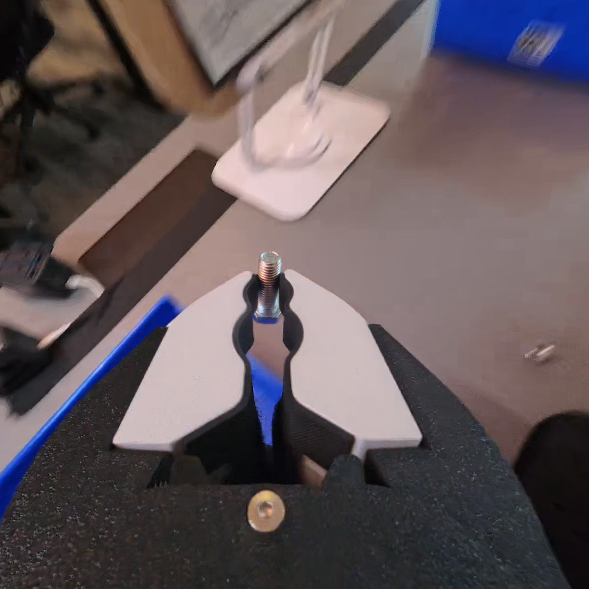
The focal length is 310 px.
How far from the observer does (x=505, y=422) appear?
0.283 m

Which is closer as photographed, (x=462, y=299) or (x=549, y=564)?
(x=549, y=564)

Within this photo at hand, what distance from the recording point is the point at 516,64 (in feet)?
1.498

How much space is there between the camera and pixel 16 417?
323 millimetres

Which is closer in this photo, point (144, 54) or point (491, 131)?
point (144, 54)

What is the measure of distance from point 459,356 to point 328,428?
0.937 feet

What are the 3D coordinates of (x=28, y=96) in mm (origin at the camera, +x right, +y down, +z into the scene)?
(-1401, -1035, 1507)

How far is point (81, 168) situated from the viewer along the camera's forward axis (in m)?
1.554

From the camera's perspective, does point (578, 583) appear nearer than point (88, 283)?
Yes

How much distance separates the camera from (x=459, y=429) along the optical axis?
0.069m

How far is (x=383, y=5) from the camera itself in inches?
22.36

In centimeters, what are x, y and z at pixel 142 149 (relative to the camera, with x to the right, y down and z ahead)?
(-80.3, -75.4, 155.4)

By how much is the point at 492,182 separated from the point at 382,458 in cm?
42.1

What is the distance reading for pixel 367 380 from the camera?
7.9 cm

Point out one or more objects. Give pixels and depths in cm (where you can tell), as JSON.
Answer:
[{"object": "blue bin", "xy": [65, 406]}, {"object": "silver hex bolt", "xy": [269, 286], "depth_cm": 13.3}, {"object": "grey table", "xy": [457, 246], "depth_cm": 35.8}]

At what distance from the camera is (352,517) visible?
5.0 cm

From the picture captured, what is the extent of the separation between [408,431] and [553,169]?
451 mm

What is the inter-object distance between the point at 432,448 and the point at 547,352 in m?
0.304
